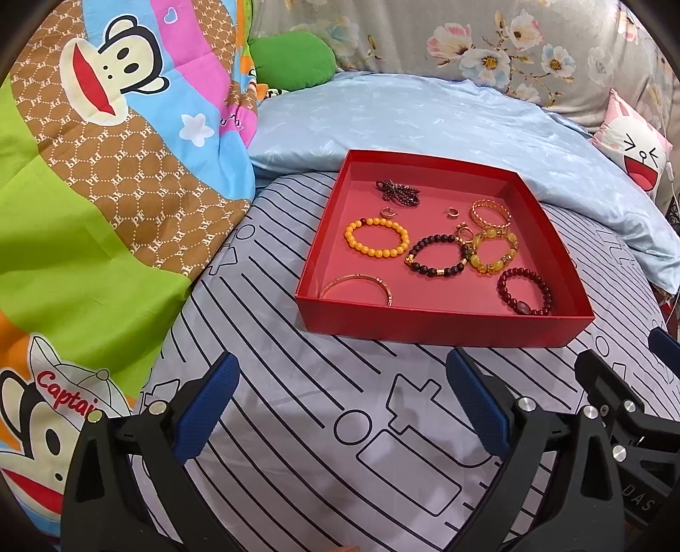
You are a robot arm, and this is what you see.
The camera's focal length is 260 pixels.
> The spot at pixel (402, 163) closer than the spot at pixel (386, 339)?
no
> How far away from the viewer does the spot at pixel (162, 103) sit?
The estimated depth of the spot at pixel (162, 103) from the camera is 24.1 cm.
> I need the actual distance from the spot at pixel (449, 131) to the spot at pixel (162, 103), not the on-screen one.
The Euclidean distance from the spot at pixel (449, 131) to the spot at pixel (162, 103) measures 48.5 cm.
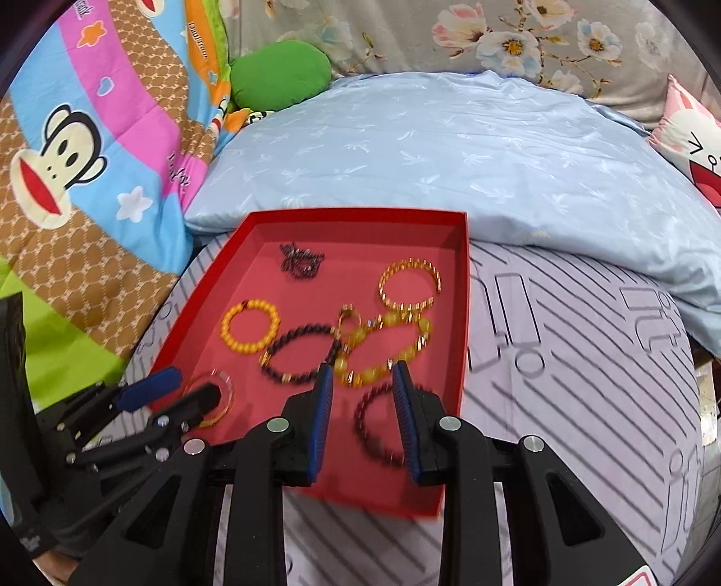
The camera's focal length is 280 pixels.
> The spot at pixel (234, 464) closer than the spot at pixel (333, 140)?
yes
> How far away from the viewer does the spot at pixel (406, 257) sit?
The estimated depth of the spot at pixel (406, 257) from the camera is 27.6 cm.
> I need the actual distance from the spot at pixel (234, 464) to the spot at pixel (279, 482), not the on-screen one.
The Euclidean distance from the spot at pixel (234, 464) to the spot at pixel (279, 482) measures 1.5 cm.
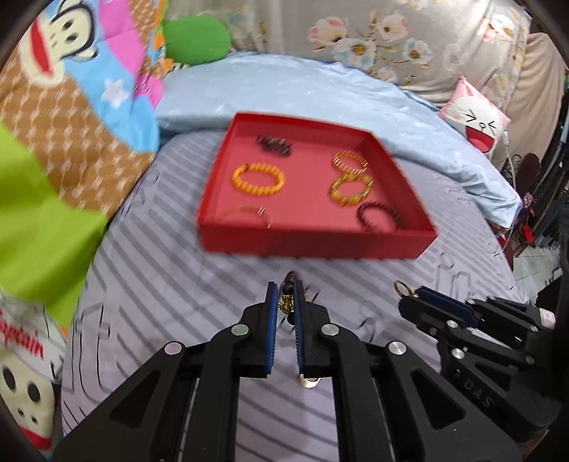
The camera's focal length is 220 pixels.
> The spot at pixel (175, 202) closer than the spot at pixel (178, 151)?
yes
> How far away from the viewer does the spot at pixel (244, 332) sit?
The estimated depth of the spot at pixel (244, 332) from the camera is 7.7 cm.
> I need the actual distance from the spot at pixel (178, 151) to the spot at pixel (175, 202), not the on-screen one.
The Euclidean distance from the spot at pixel (178, 151) to the spot at pixel (175, 202) measures 12.1 cm.
